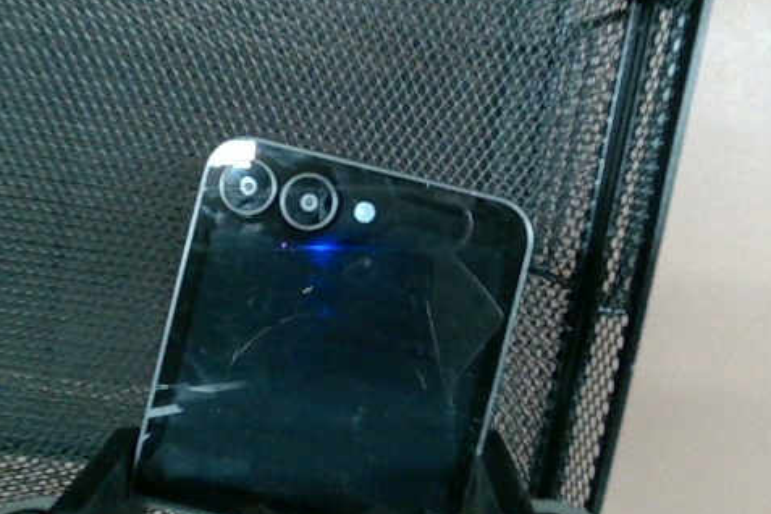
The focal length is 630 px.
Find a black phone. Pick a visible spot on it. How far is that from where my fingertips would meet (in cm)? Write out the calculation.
Where the fingertips would meet: pixel (311, 453), depth ≈ 16.4 cm
Black phone: pixel (346, 294), depth ≈ 13.8 cm
Forward = object depth - fingertip depth = 13.8 - 16.4 = -2.6 cm
Right of the fingertips ≈ 0.9 cm
Down from the fingertips ≈ -4.4 cm
Straight-line distance = sqrt(forward^2 + right^2 + down^2) = sqrt((-2.6)^2 + 0.9^2 + (-4.4)^2) = 5.2 cm
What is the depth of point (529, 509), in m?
0.12
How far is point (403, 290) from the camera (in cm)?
13.9
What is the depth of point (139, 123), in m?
0.28
